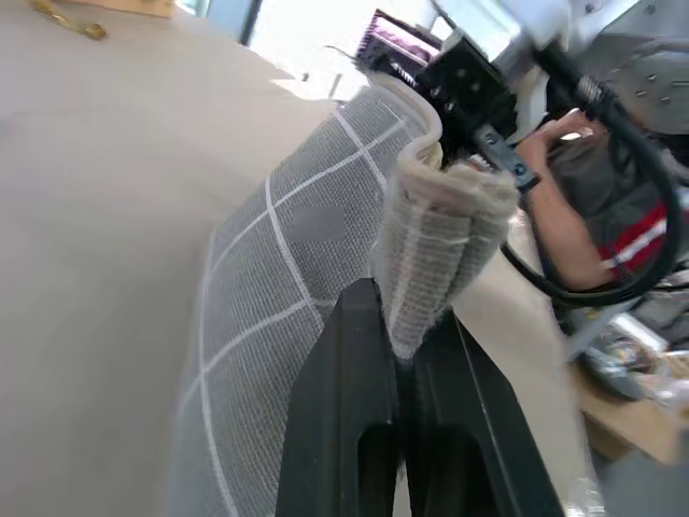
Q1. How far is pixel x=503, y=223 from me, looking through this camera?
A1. 0.061 m.

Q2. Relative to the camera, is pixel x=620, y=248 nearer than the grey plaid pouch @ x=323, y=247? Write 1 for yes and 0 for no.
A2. 0

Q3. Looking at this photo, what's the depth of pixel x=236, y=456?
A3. 0.099 m.

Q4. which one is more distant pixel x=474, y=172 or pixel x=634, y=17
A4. Pixel x=634, y=17.

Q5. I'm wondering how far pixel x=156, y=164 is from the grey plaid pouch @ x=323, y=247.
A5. 0.204 m.

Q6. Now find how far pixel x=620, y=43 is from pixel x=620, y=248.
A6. 0.778 m.

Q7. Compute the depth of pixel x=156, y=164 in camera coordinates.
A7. 0.276 m.

